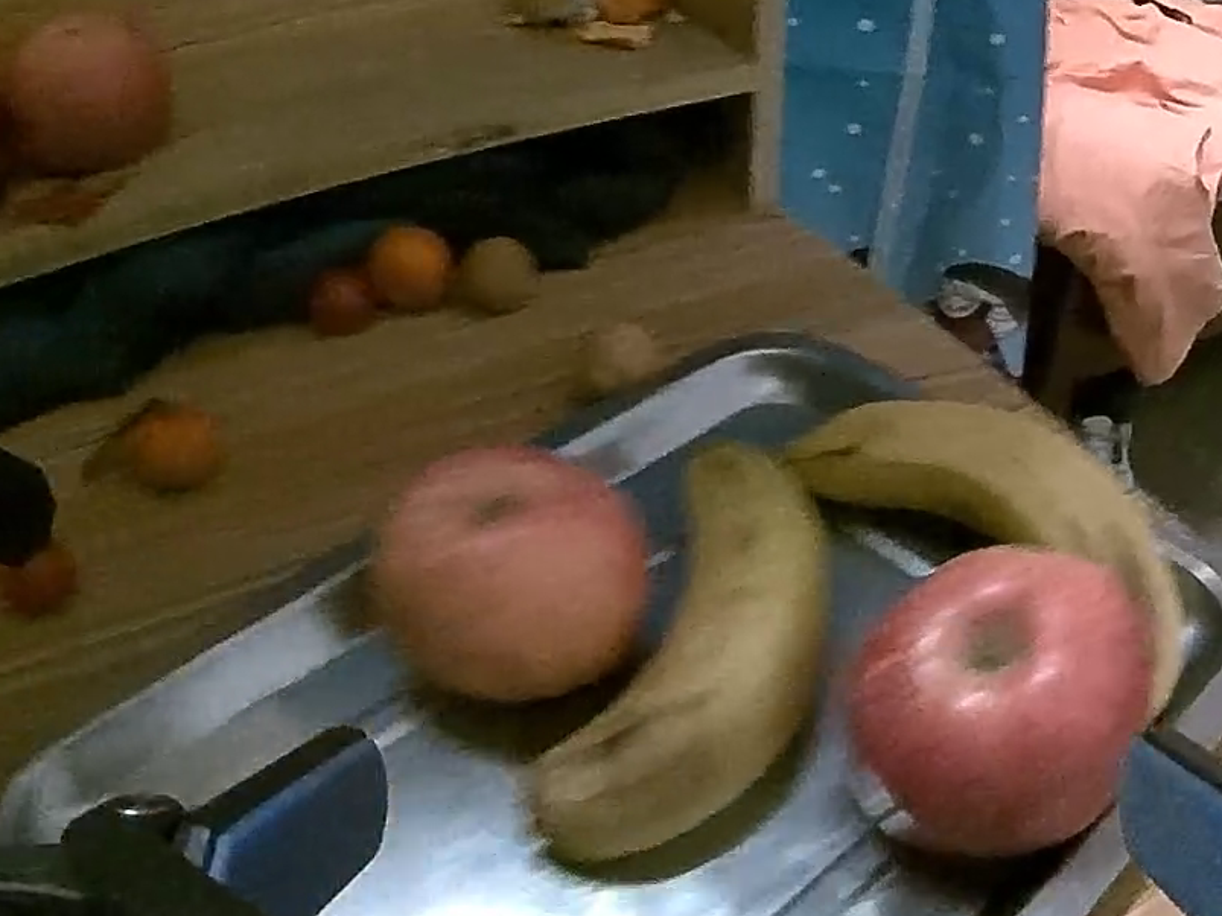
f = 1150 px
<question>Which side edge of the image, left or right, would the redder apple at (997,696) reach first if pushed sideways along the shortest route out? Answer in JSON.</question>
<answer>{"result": "right"}</answer>
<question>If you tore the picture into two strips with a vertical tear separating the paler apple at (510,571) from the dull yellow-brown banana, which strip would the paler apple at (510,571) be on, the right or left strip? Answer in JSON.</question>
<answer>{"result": "left"}</answer>
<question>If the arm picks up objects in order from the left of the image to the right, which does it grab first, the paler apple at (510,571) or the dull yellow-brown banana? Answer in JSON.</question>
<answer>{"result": "the paler apple"}</answer>
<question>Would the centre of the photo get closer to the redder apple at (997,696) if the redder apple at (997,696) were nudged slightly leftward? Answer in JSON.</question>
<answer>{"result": "yes"}</answer>
